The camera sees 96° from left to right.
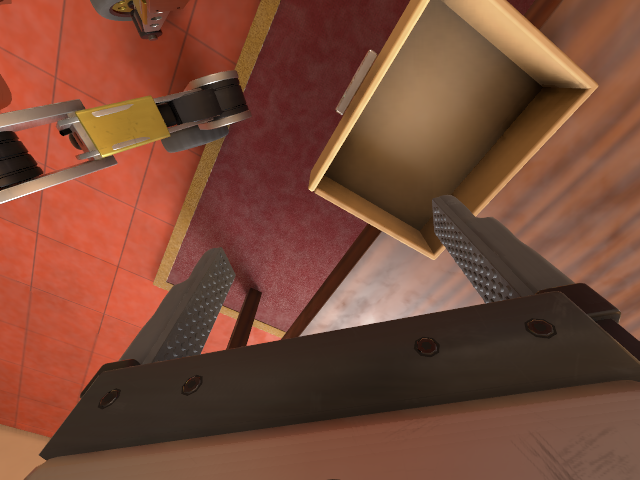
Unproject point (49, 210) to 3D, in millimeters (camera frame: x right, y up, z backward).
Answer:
(-1121, 122, -1188)

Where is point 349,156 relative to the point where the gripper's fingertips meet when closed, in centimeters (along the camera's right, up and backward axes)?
(2.6, 8.3, -13.4)

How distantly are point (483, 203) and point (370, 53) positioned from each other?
158mm

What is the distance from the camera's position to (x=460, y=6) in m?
0.217

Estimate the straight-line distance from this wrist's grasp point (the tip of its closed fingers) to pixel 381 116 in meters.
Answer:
0.172

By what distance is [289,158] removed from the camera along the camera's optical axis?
1.047 metres

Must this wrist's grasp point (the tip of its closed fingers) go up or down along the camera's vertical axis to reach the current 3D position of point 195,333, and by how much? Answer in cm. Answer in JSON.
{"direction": "down", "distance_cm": 3.8}

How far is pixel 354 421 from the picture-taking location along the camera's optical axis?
0.155ft

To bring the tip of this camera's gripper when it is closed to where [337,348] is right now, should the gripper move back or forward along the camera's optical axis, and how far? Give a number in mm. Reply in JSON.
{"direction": "back", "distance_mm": 92}

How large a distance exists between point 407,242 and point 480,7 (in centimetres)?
18.4

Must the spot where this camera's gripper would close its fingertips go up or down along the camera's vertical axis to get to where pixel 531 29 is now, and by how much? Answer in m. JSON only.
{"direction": "up", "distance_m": 0.143}

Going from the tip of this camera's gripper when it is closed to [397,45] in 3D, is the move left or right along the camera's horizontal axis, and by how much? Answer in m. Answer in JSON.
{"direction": "right", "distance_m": 0.051}

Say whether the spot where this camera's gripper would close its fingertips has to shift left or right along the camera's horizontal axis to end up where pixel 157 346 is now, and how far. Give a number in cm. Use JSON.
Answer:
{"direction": "left", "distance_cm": 5.8}

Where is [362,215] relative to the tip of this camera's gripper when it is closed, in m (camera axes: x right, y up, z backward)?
(0.036, 0.022, -0.111)

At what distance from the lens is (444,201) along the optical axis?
133mm

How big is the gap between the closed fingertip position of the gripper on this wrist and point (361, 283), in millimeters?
234

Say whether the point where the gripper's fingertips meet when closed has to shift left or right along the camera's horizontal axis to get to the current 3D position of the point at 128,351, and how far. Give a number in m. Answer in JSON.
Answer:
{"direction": "left", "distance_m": 0.069}

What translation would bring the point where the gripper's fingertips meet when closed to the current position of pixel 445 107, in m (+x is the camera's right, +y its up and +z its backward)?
(0.112, 0.122, -0.111)

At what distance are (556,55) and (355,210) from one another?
0.588 ft

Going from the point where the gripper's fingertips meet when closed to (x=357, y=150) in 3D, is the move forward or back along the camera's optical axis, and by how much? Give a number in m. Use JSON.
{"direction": "forward", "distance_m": 0.131}
